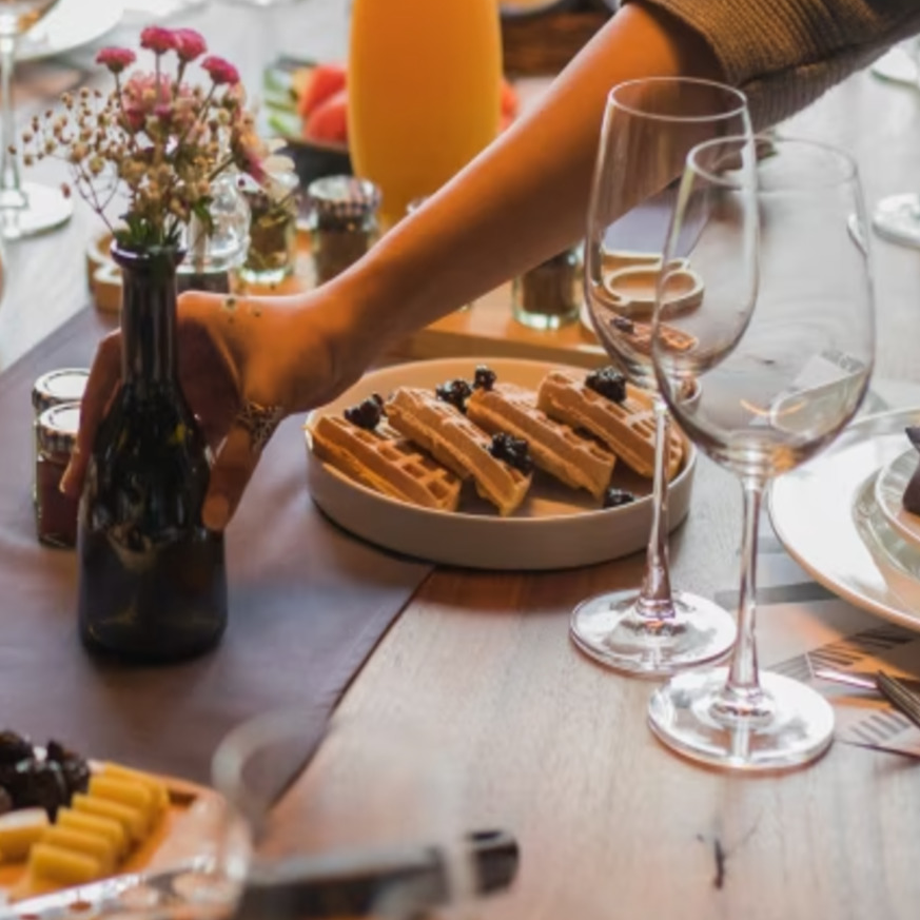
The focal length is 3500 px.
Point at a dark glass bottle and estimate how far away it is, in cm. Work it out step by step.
Position in the image: (149, 494)
Opposite edges: (145, 255), (149, 661)
Apparent size = sqrt((149 - 145)^2 + (661 - 255)^2) = 406 px
True size: about 16.7 cm
Depth = focal length * true size / apparent size = 3500 * 16.7 / 406 = 144.0 cm
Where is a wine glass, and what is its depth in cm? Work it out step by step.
Position in the image: (763, 393)
Opposite edges: (737, 769), (778, 138)
Apparent size = sqrt((778 - 737)^2 + (769 - 138)^2) = 632 px
True size: about 24.6 cm
Depth = focal length * true size / apparent size = 3500 * 24.6 / 632 = 136.2 cm
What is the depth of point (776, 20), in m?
1.613
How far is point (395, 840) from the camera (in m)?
1.002
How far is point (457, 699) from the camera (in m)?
1.420
